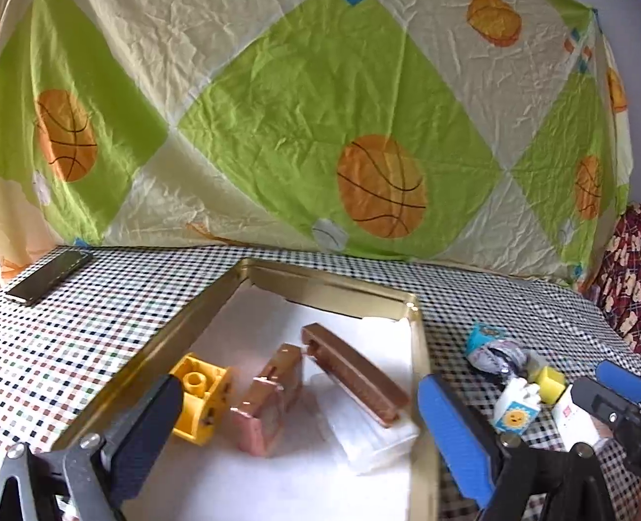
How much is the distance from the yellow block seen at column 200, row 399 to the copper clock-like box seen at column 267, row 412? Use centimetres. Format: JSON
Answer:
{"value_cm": 4}
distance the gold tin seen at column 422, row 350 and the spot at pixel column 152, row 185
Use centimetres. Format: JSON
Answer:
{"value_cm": 42}
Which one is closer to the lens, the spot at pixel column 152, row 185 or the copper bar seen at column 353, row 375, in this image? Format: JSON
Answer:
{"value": "copper bar seen at column 353, row 375"}
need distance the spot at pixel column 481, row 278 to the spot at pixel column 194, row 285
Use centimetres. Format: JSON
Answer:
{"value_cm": 50}
